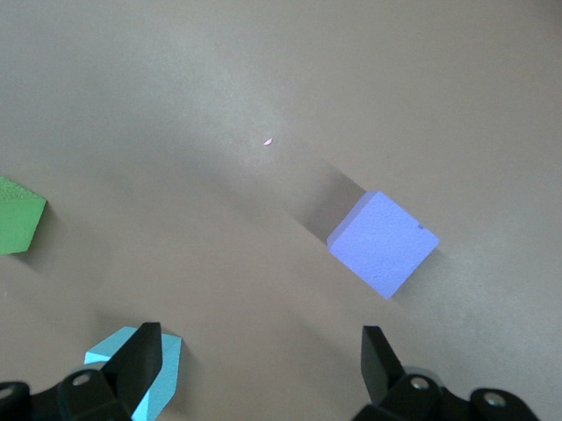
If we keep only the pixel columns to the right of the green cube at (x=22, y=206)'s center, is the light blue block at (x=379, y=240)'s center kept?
Yes.
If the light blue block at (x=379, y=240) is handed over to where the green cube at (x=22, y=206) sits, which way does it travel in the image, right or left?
Left.
